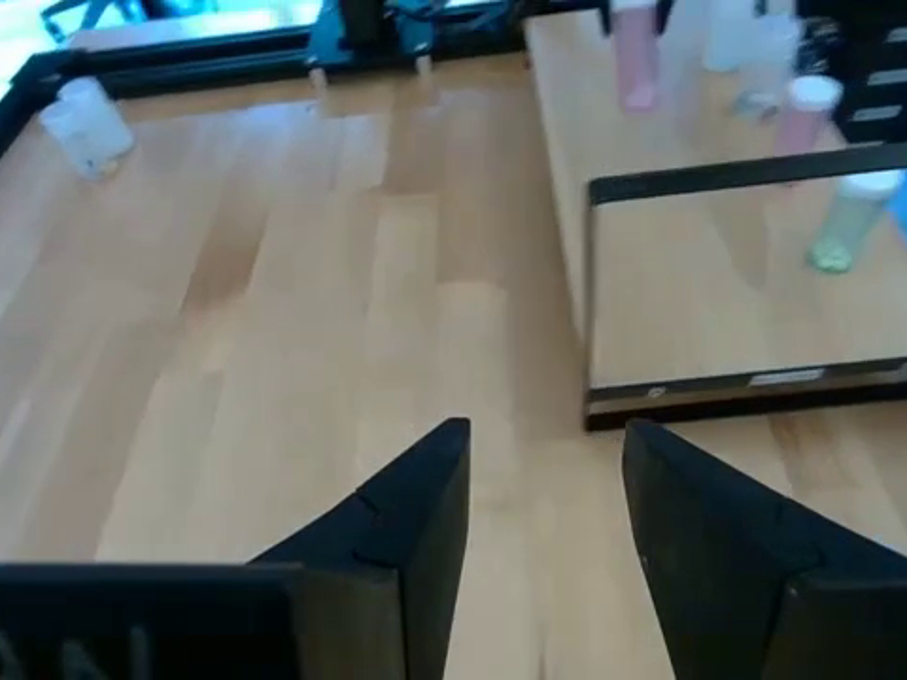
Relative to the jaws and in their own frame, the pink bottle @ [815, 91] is 172 mm right, 74 mm up and 280 mm forward.
